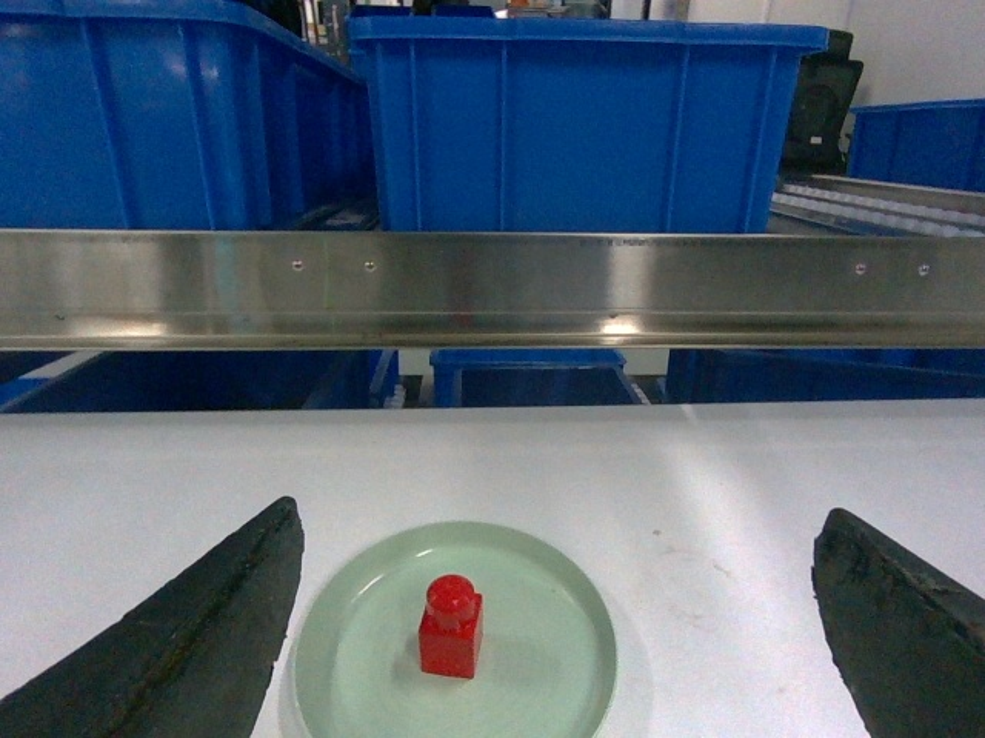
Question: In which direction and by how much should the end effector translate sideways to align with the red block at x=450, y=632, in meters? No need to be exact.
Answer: 0.04 to the left

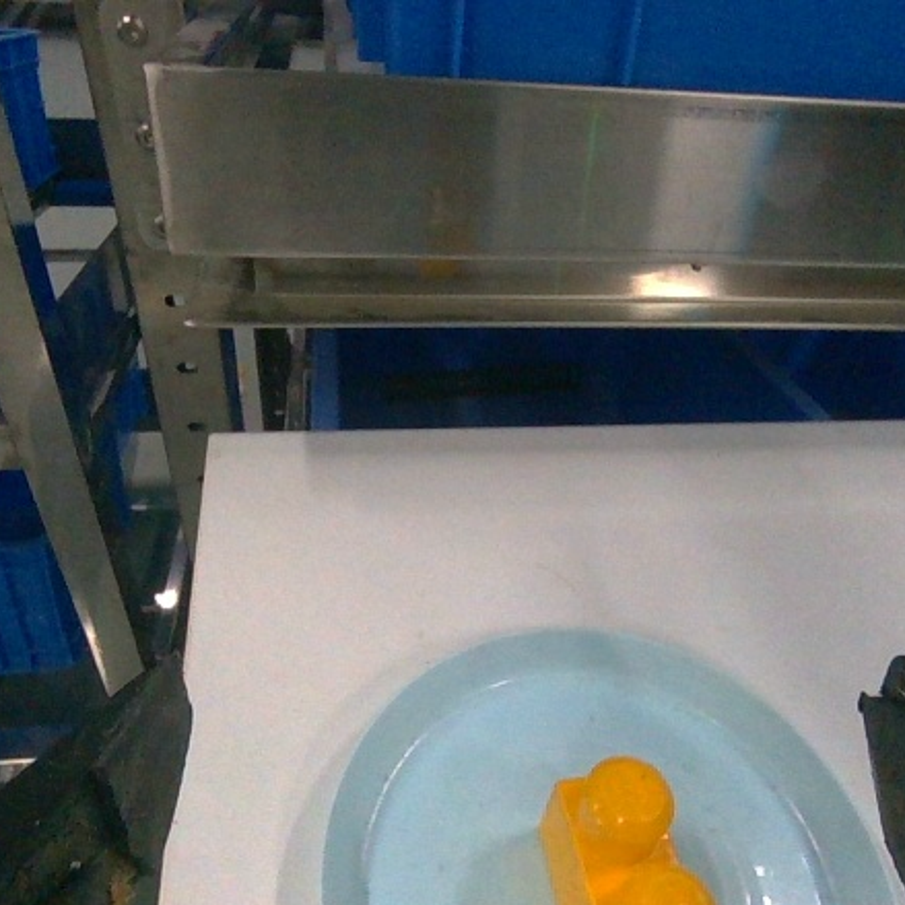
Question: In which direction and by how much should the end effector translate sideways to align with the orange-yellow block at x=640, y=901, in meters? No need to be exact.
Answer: 0.04 to the right

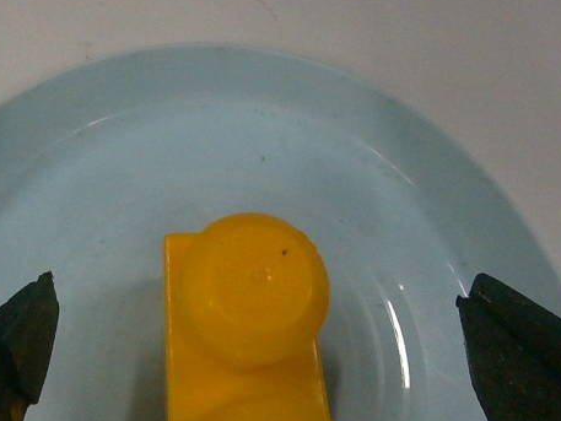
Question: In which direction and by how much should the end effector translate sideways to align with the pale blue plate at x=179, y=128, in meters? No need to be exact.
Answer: 0.02 to the left

